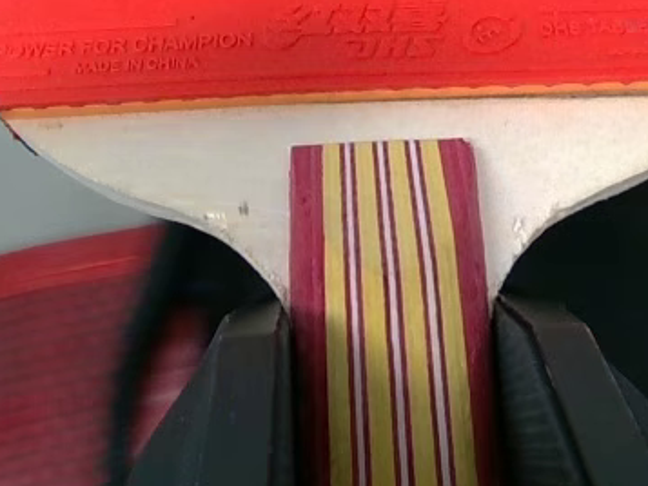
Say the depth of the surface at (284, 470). Roughly 0.065 m.
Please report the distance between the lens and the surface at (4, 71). Roughly 0.108 m.
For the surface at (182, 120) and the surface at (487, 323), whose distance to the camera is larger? The surface at (182, 120).
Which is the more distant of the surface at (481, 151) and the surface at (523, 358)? The surface at (481, 151).
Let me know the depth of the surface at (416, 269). Roughly 0.089 m.
